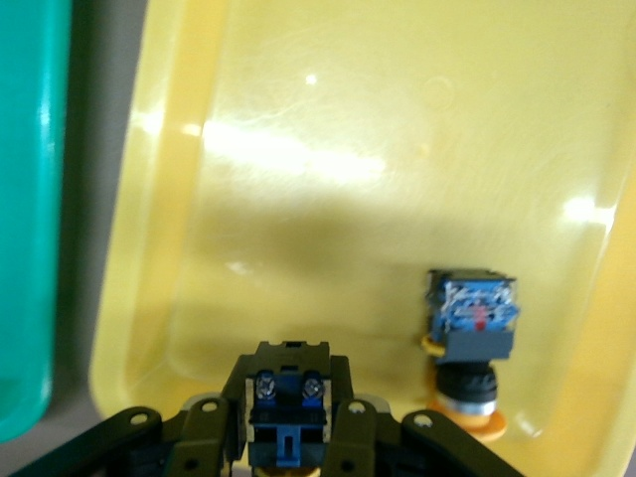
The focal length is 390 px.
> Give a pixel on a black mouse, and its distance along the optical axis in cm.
I can't answer that: there isn't a black mouse in the photo.
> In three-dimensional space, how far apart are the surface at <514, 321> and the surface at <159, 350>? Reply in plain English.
Straight-line distance, the surface at <514, 321> to the surface at <159, 350>: 17.4 centimeters.
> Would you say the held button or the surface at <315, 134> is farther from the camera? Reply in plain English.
Of the two, the held button and the surface at <315, 134>, the farther is the surface at <315, 134>.
